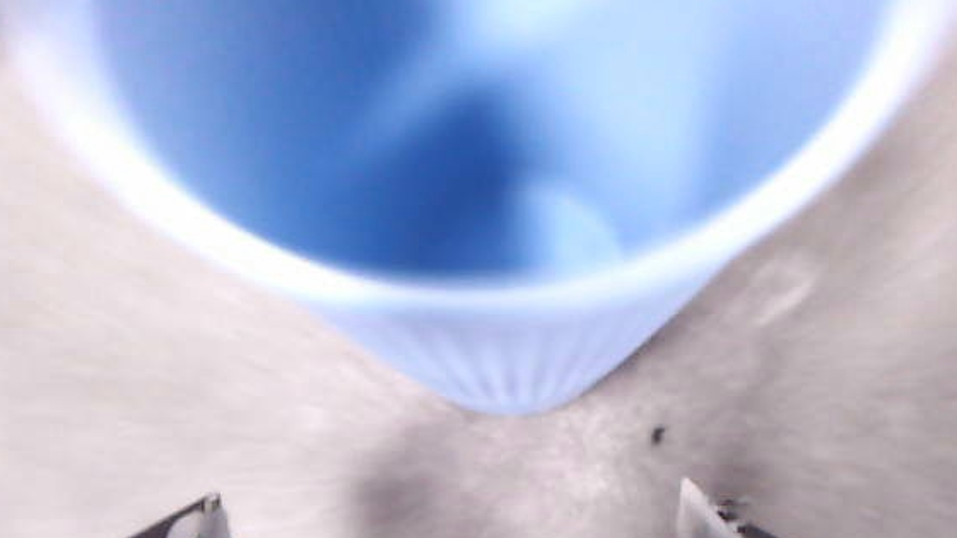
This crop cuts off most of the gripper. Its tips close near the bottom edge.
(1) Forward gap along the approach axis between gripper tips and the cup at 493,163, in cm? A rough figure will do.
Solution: 5
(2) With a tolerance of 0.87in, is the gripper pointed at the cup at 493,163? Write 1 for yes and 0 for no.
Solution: 0
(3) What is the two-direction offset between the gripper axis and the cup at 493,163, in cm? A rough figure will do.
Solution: 1 to the right and 5 up
